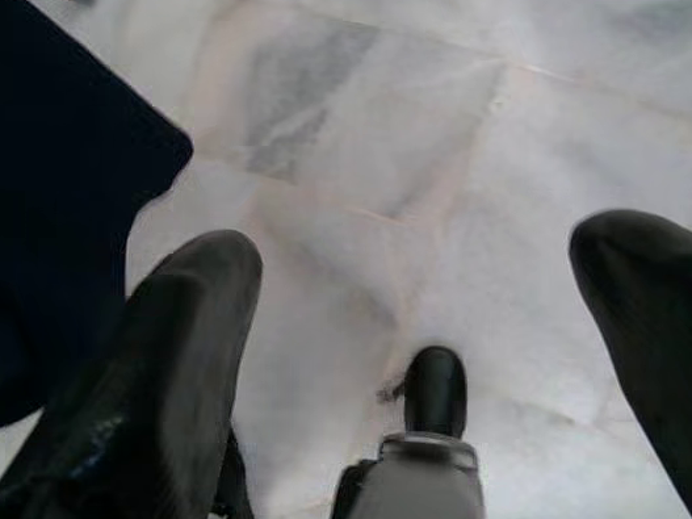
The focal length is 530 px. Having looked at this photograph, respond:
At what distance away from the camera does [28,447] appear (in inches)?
2.25

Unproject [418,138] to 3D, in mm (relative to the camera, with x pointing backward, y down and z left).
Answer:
(-655, -151, -91)

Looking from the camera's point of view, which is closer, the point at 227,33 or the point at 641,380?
the point at 641,380

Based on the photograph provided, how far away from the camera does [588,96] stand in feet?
2.04

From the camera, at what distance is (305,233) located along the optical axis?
67.1 centimetres

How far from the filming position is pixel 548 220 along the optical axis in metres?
0.62

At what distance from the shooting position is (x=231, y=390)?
85 millimetres

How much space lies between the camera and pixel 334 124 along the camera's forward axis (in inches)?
26.78

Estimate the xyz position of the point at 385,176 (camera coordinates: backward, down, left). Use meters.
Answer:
(-0.658, -0.103, -0.050)

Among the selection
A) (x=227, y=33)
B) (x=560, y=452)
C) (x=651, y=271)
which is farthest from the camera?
(x=227, y=33)

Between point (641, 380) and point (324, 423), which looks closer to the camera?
point (641, 380)

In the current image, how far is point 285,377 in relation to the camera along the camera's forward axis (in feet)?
2.15

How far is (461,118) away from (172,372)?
63.6 cm

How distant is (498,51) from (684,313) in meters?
0.65

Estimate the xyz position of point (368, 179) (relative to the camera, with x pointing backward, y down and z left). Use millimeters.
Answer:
(-662, -101, -29)

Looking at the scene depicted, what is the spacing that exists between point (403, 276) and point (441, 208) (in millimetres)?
95

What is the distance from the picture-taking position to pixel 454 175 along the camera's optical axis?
25.22 inches

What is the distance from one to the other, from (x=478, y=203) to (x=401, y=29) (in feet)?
0.81

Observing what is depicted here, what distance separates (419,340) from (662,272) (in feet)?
1.85

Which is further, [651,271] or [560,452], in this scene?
[560,452]

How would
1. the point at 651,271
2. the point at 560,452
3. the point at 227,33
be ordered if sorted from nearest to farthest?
the point at 651,271 < the point at 560,452 < the point at 227,33

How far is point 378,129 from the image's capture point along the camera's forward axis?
2.187ft
